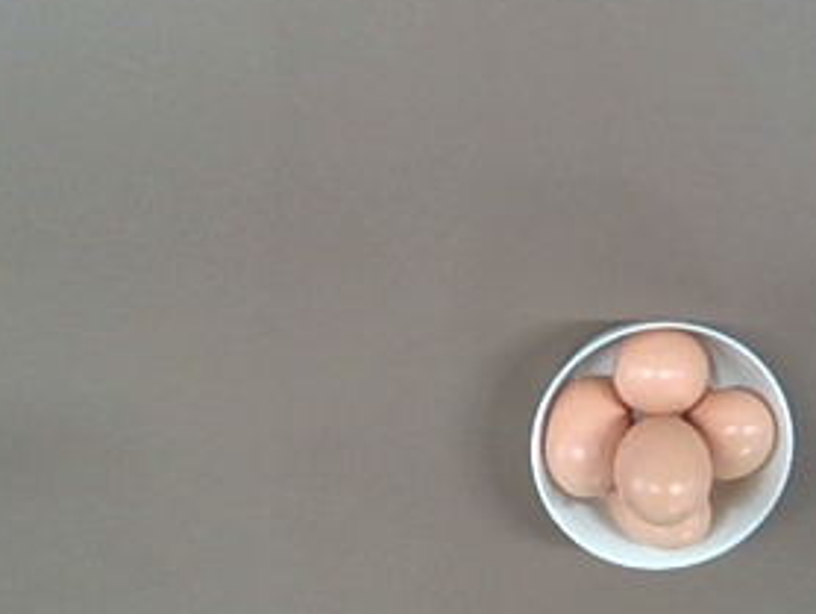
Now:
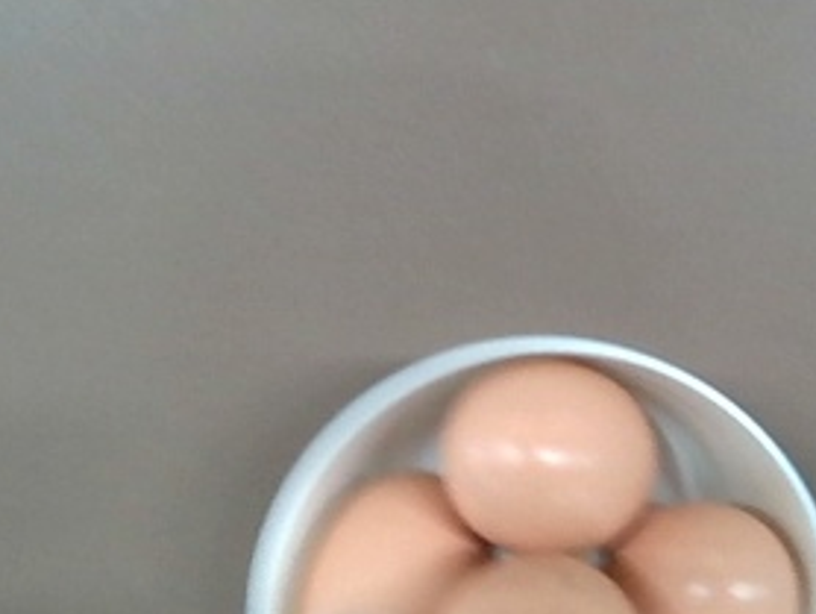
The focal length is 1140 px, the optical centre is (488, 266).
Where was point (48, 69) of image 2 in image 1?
[399, 179]
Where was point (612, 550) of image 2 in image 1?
[690, 411]
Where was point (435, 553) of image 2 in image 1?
[611, 416]
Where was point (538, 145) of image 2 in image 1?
[648, 212]
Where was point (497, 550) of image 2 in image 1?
[639, 414]
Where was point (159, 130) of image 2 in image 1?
[457, 209]
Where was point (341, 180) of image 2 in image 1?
[549, 232]
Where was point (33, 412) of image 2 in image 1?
[395, 349]
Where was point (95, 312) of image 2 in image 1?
[426, 299]
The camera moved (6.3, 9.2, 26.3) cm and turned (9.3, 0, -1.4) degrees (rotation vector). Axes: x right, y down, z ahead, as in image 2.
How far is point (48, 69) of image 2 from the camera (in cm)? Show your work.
Match in image 1: (399, 179)
Lens distortion: small
Corrected for the turn = (399, 179) rotated by (-9.3, 0, 1.4) degrees = (399, 362)
Shift in x = 399 - 48 = 351 px
Pixels from centre = 399 - 488 = -89 px
Depth = (focal length * move right - pixels from centre * move ahead) / shift = (1140 * 6.3 - (-89) * 26.3) / 351 = (7182 - (-2340.7)) / 351 = 9522.7 / 351 = 27.1 cm
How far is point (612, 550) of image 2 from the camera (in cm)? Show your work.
Match in image 1: (690, 411)
Lens distortion: small
Corrected for the turn = (690, 411) rotated by (-9.3, 0, 1.4) degrees = (691, 610)
Shift in x = 691 - 612 = 79 px
Pixels from centre = 691 - 488 = 203 px
Depth = (focal length * move right - pixels from centre * move ahead) / shift = (1140 * 6.3 - 203 * 26.3) / 79 = (7182 - 5338.9) / 79 = 1843.1 / 79 = 23.3 cm
